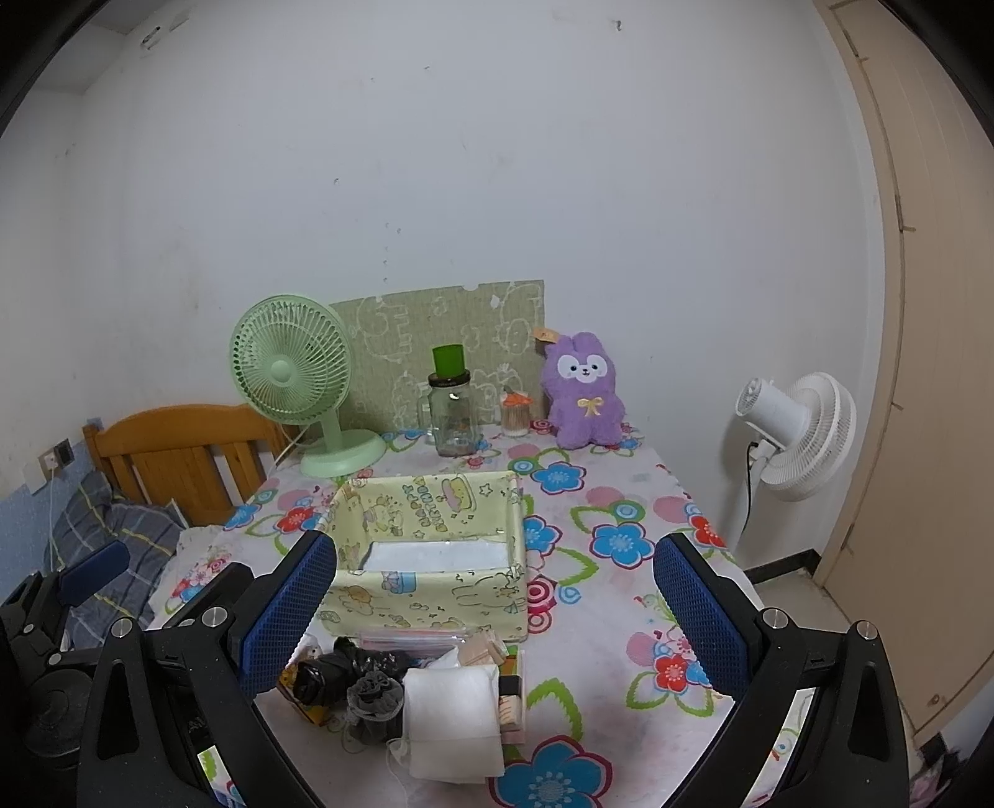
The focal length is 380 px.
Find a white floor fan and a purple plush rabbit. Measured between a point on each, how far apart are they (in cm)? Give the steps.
White floor fan: pixel (795, 435), depth ≈ 60.1 cm
Purple plush rabbit: pixel (584, 393), depth ≈ 64.3 cm
Difference in the image plane ≈ 46.5 cm
Depth difference = 64.3 - 60.1 = 4.2 cm
Straight-line distance = √(difference in the image plane² + depth difference²) = √(46.5² + 4.2²) = 46.7 cm
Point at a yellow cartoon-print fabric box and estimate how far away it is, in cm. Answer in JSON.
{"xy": [435, 601], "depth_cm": 28.0}
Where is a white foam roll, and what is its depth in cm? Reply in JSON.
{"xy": [455, 721], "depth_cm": 20.1}
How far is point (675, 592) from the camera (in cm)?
9.0
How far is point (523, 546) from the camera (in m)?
0.295
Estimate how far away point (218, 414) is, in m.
0.735
